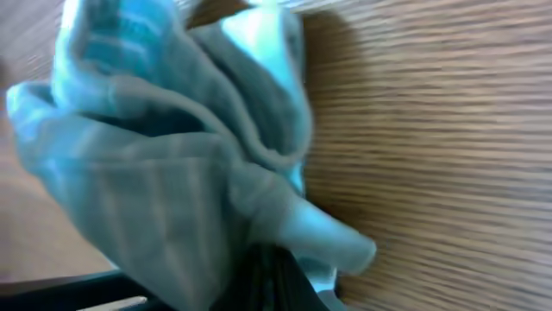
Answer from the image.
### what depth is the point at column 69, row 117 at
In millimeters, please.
80 mm

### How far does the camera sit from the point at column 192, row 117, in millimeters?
82 mm

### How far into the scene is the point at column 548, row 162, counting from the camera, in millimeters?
62 mm

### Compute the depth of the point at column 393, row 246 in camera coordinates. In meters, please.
0.087 m

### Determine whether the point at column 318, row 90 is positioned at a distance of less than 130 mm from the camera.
Yes

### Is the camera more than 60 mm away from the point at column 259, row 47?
Yes

